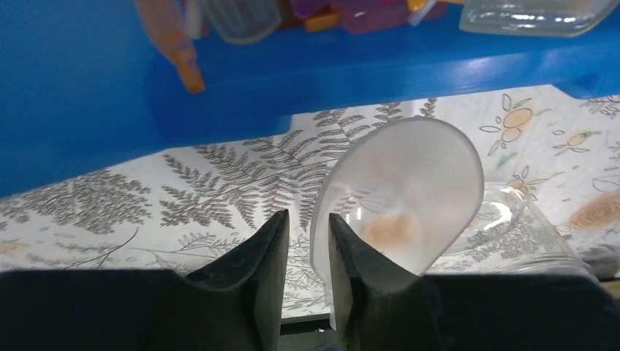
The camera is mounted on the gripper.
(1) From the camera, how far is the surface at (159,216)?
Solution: 6.8 in
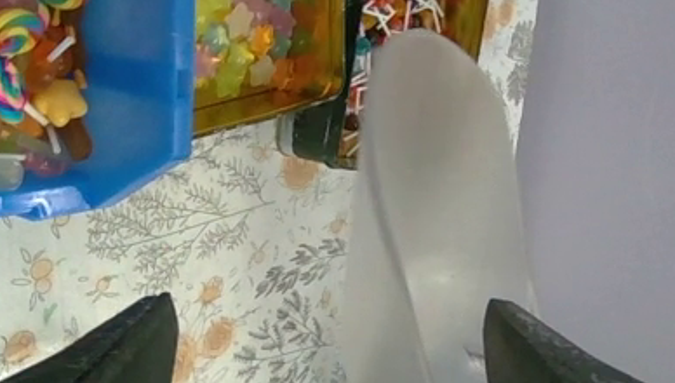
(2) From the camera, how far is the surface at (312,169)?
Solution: 22.4 in
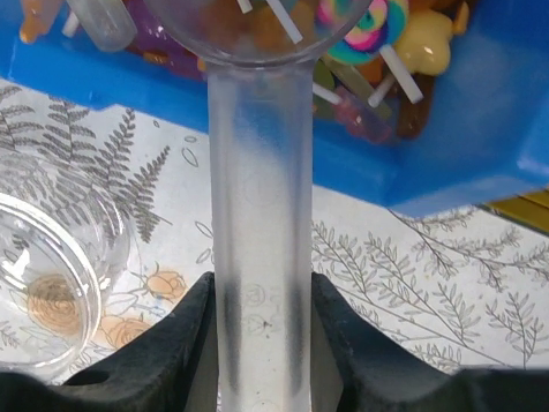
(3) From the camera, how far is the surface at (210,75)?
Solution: 4.5 in
